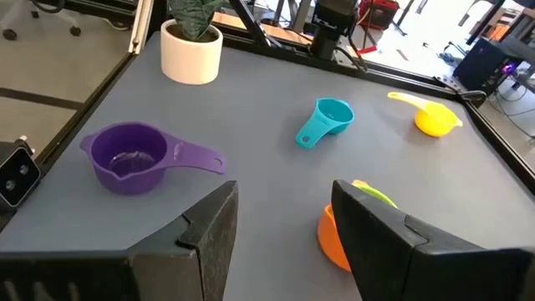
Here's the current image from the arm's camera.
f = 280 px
> If the image were rotated by 180 degrees, would the purple plastic cup at [132, 150] lie to the left or right of the blue cup at [329, 108]?
Right
> If the robot finishes with the purple plastic cup at [132, 150] and moves on to the blue cup at [329, 108], is its sideways motion in the image to the left or right?
Right
